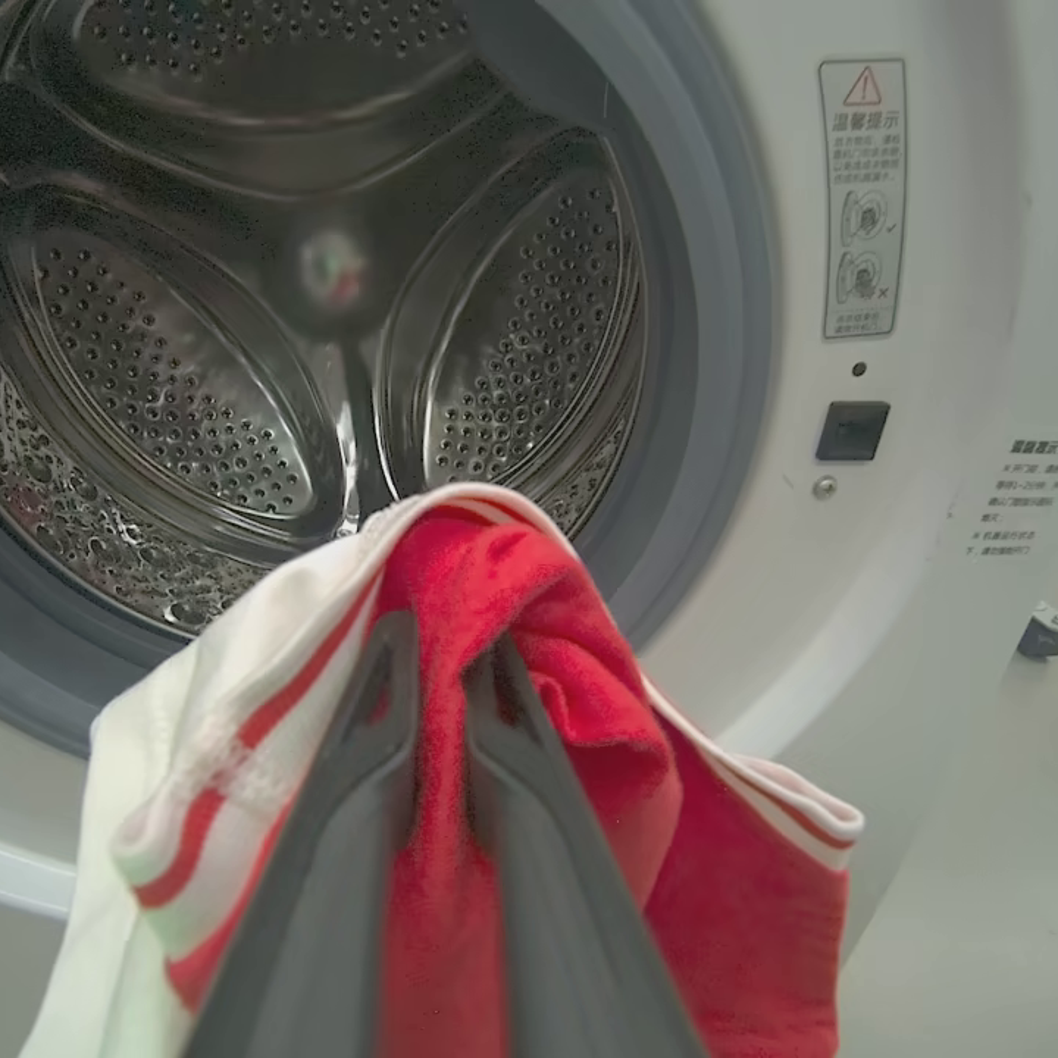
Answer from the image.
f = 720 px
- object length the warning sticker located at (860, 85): 7.6 cm
